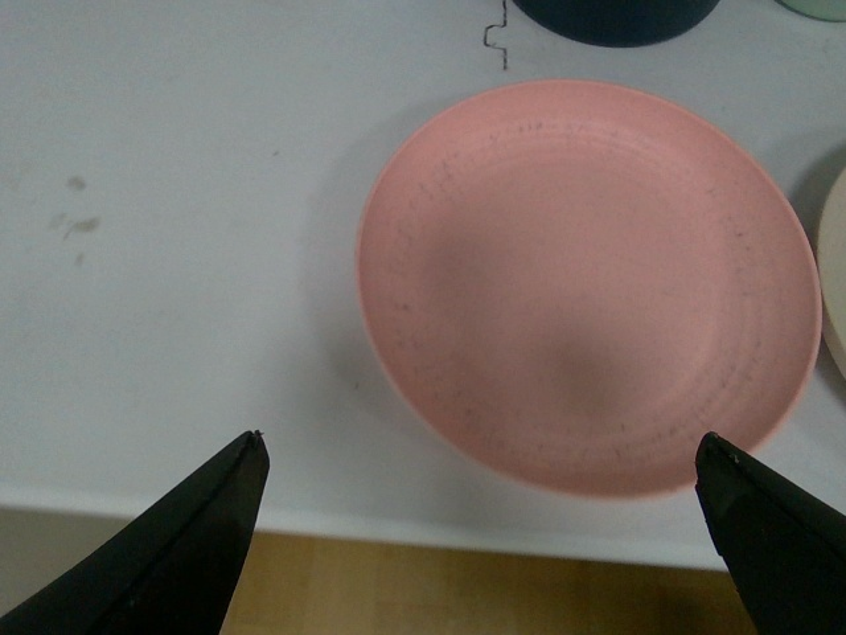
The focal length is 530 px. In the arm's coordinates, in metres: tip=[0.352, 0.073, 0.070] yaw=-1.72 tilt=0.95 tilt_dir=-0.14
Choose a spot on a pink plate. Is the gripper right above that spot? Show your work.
Pink plate: pixel (588, 285)
Going straight down, the gripper lands at: (435, 510)
Gap right in the image ~ 0.081 m
Gap up in the image ~ 0.114 m
Image right, in the arm's axes = (cos(yaw), sin(yaw)) = (cos(-1.72), sin(-1.72)) = (-0.149, -0.989)
Image up, in the arm's axes = (-sin(yaw), cos(yaw)) = (0.989, -0.149)
Move = gap right * image right + gap up * image up = 0.081 * (-0.149, -0.989) + 0.114 * (0.989, -0.149) = (0.101, -0.097) m
Target = tip + move = (0.352, 0.073) + (0.101, -0.097) = (0.453, -0.024) m
Length of the move = sqrt(0.101**2 + (-0.097)**2) = 0.140 m
Lined up (within 0.02 m)? 0.140 >= 0.02, so no
